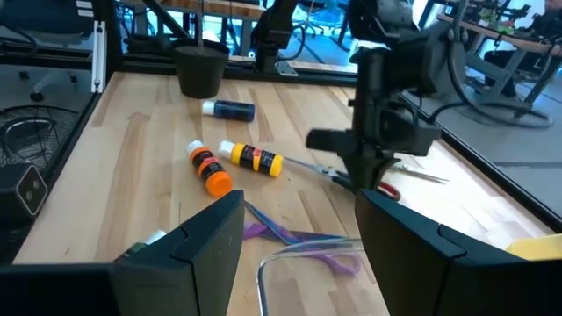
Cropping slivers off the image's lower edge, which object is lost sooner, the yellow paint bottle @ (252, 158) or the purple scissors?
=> the purple scissors
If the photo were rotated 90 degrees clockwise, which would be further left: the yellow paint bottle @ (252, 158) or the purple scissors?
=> the purple scissors
